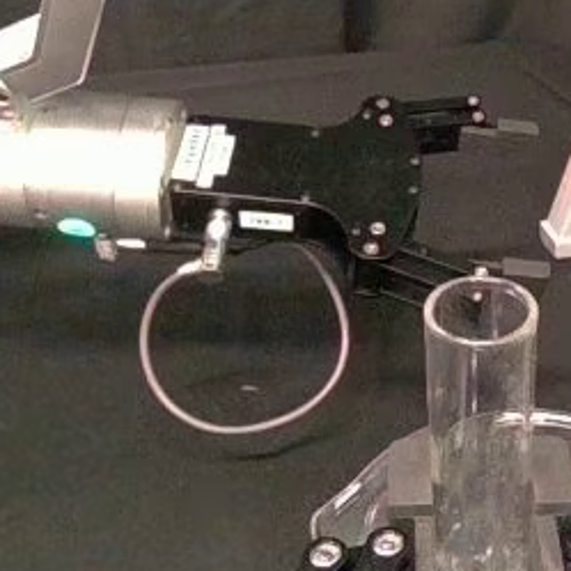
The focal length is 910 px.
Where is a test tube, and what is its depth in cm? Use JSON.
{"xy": [482, 319], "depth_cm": 13.9}
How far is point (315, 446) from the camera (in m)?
0.382
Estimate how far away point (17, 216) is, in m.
0.345
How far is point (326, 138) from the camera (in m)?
0.371
